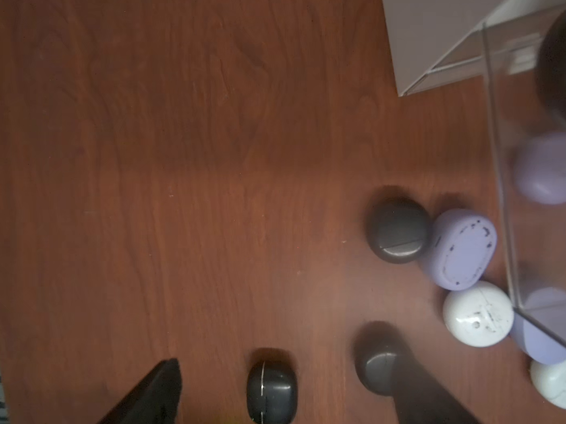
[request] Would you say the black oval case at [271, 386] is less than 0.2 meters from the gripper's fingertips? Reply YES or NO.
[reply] YES
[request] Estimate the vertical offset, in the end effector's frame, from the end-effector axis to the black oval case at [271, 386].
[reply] down by 0.143 meters
